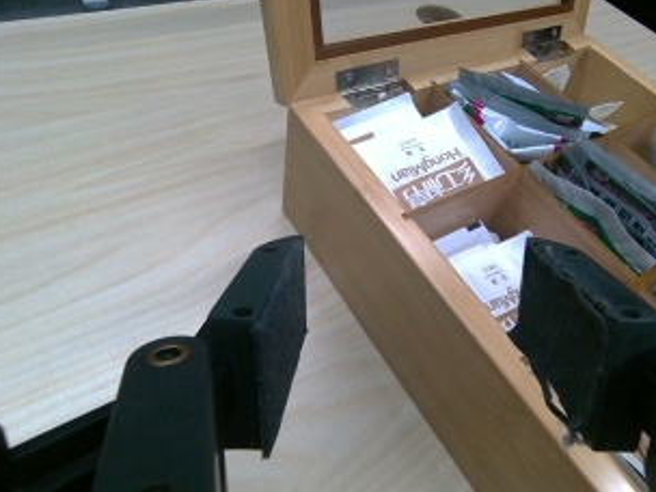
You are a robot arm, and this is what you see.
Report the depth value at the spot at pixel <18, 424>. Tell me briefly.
The spot at pixel <18, 424> sits about 19.6 centimeters away.
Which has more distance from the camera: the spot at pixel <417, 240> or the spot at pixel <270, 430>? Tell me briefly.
The spot at pixel <417, 240> is more distant.
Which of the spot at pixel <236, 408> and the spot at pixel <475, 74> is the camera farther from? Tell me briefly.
Farther: the spot at pixel <475, 74>
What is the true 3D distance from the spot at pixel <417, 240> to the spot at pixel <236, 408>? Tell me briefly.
Just about 11.5 centimeters.
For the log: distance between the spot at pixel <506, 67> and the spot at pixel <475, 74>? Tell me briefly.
approx 4.2 centimeters
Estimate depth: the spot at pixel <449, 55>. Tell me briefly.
I'd estimate 25.3 centimeters.
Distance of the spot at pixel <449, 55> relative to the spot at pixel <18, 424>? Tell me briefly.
Looks like 26.4 centimeters.
